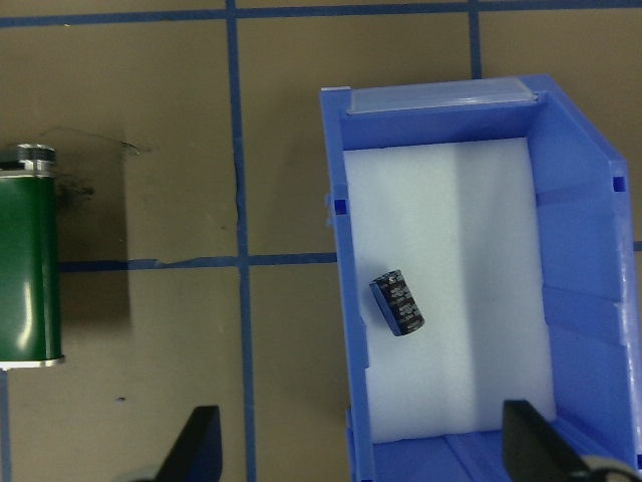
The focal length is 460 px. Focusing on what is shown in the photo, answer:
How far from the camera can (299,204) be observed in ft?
1.488

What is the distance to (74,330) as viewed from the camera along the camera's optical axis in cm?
44.9

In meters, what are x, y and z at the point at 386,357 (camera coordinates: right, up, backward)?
(0.057, -0.114, -0.440)

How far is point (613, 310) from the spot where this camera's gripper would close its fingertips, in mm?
277

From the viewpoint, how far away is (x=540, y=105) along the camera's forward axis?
0.404 metres

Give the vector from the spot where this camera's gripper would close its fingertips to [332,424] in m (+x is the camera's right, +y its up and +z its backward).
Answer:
(-0.005, -0.122, -0.293)

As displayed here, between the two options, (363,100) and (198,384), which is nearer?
(363,100)

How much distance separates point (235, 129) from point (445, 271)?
0.809 ft

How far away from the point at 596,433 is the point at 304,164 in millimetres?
346

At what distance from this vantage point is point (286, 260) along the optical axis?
1.487 feet

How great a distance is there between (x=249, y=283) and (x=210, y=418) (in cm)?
32.1

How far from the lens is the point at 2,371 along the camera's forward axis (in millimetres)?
449

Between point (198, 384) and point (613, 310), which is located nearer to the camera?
point (613, 310)

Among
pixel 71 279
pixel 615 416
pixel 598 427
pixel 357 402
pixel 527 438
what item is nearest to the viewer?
pixel 527 438

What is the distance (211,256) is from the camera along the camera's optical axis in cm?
45.2

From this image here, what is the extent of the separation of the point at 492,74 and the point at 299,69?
0.189m

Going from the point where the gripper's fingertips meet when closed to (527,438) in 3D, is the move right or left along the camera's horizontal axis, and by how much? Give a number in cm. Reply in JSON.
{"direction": "right", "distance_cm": 4.4}

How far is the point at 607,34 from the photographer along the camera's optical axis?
457mm

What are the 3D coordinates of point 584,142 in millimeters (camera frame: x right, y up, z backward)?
(202, 75, -362)

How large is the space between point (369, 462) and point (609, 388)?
0.647ft

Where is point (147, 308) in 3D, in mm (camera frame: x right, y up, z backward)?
(-174, -69, -451)

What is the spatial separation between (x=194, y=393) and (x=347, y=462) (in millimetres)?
164

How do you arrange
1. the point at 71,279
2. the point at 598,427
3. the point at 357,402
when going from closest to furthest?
1. the point at 357,402
2. the point at 598,427
3. the point at 71,279

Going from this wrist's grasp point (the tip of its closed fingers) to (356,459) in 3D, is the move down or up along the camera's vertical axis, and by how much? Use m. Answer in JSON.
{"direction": "down", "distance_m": 0.097}

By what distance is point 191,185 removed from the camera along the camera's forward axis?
45.3cm

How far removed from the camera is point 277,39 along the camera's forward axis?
45.4cm
